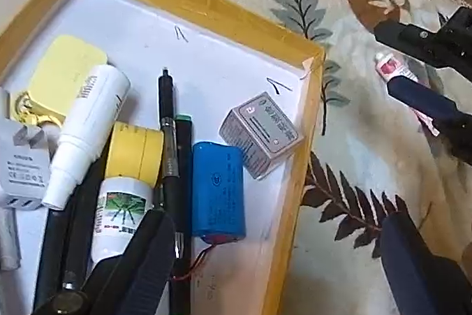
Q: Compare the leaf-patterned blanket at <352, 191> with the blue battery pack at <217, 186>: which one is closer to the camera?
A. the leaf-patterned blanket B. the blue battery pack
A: B. the blue battery pack
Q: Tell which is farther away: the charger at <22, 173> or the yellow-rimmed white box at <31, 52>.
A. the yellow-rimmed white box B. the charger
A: A. the yellow-rimmed white box
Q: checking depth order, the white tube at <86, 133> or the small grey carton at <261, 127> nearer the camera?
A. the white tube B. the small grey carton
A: A. the white tube
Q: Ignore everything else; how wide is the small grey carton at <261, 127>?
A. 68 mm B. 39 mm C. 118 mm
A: B. 39 mm
